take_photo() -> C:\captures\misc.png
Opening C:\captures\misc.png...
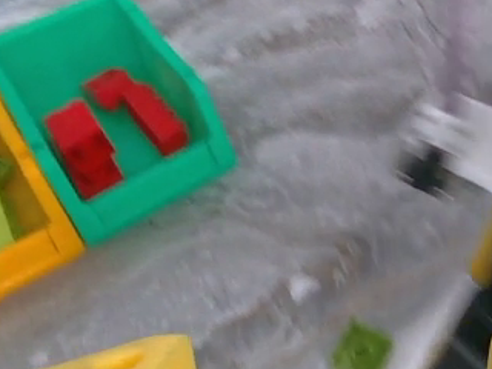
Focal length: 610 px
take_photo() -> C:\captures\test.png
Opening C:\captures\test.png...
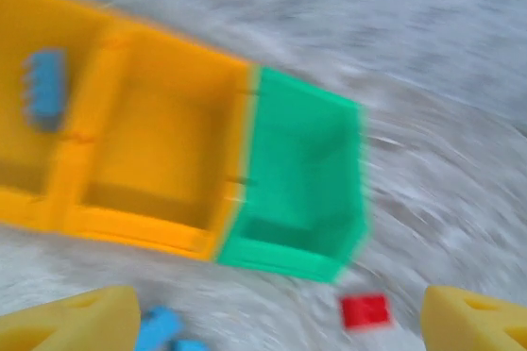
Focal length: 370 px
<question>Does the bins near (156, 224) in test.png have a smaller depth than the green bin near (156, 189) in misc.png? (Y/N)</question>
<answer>Y.</answer>
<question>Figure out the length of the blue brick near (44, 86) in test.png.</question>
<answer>7.1 cm.</answer>
